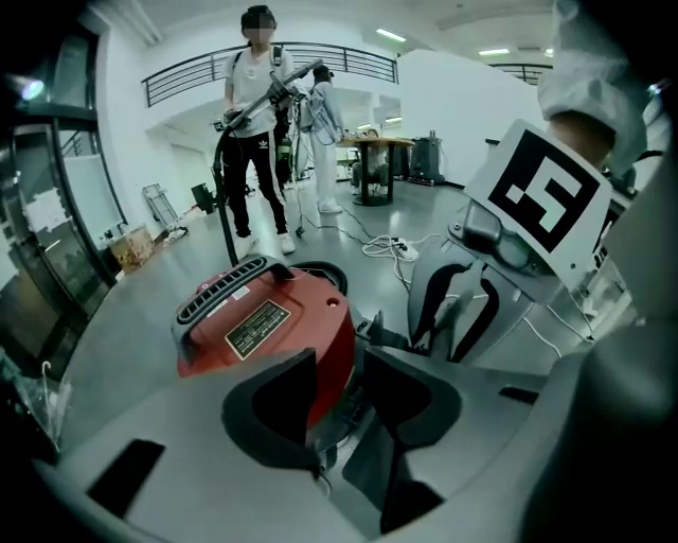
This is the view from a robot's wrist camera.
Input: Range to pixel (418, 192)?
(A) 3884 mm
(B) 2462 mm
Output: B
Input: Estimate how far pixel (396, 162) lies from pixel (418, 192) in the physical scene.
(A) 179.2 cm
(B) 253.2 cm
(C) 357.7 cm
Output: A
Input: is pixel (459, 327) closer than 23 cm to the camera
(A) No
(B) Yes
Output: A
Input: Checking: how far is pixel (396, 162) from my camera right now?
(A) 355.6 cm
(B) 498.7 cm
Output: A
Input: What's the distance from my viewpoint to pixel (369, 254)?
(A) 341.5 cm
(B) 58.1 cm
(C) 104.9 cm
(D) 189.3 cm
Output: C
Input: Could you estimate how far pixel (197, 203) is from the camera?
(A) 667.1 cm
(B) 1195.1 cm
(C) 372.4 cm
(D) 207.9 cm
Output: C
